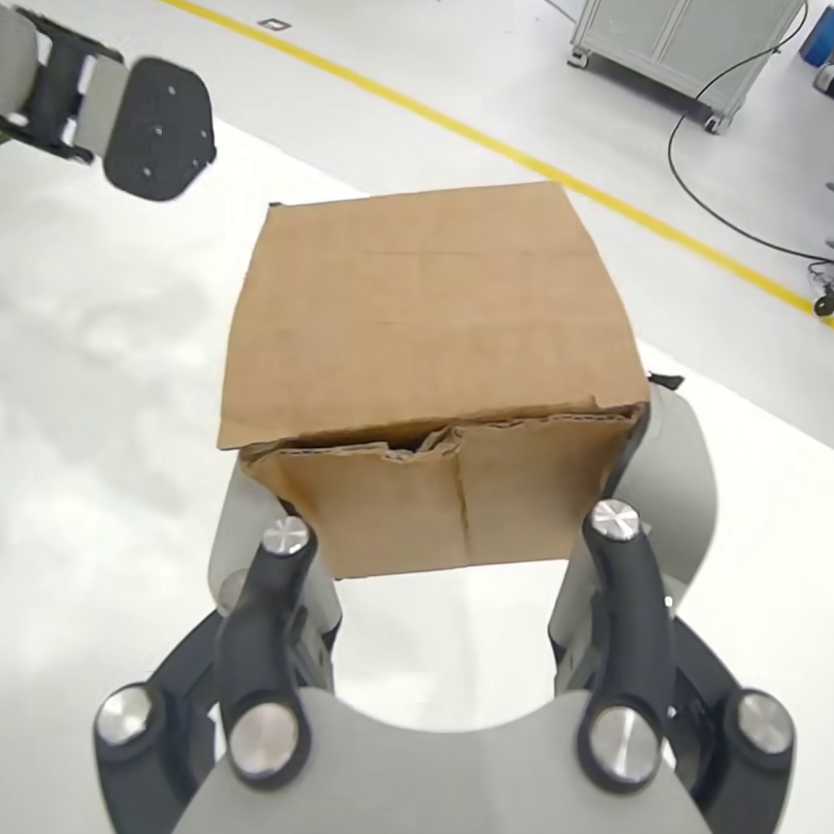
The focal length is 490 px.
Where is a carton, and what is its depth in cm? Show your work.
Position in the image: (430, 363)
Opposite edges: (221, 400), (640, 361)
Size in pixels = sqrt((640 - 221)**2 + (400 - 361)**2) = 421 px
Real size ~ 8.3 cm
Distance = focal length * real size / size in pixels = 490 * 8.3 / 421 = 9.7 cm
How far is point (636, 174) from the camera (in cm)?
212.0
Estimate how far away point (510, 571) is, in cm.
32.8
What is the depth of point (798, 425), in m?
1.437
